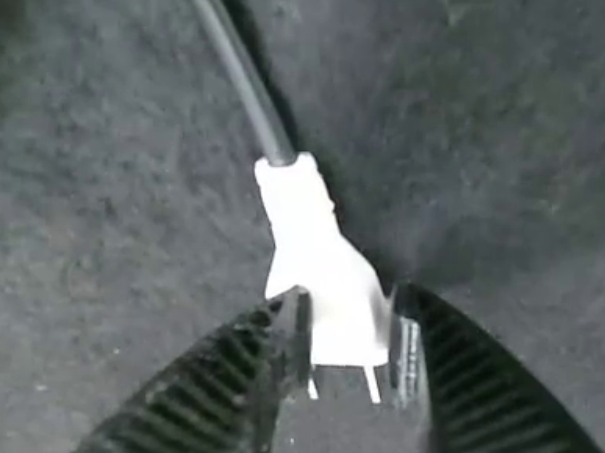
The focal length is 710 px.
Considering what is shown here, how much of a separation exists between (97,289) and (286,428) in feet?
0.185

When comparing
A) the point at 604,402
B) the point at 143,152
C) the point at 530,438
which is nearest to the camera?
the point at 530,438

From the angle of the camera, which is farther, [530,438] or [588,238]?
[588,238]

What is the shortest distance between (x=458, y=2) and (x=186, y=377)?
0.211ft

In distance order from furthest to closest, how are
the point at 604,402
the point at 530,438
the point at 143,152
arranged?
the point at 604,402, the point at 143,152, the point at 530,438

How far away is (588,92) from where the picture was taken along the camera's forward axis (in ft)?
0.311

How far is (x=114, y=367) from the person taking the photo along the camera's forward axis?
0.154m

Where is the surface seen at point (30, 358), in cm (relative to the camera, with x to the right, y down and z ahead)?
(-5.7, 2.8, 15.5)

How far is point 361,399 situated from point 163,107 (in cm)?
8.0

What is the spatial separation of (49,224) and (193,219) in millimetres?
25

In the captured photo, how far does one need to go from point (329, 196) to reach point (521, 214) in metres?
0.031

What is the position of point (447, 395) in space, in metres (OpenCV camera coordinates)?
(0.021, 0.024, 0.100)

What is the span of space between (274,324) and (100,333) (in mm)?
46

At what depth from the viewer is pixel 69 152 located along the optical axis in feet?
0.372

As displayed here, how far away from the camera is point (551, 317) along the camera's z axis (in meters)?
0.128

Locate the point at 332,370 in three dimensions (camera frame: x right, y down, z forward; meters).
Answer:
(0.006, 0.030, 0.147)

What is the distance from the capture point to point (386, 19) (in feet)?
0.298

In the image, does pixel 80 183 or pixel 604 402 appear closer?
pixel 80 183

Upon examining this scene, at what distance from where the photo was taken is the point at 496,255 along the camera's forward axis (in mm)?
118

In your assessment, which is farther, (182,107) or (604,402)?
(604,402)

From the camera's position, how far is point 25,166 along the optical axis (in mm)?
117

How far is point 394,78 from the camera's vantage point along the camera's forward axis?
0.318ft

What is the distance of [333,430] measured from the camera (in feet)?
0.535
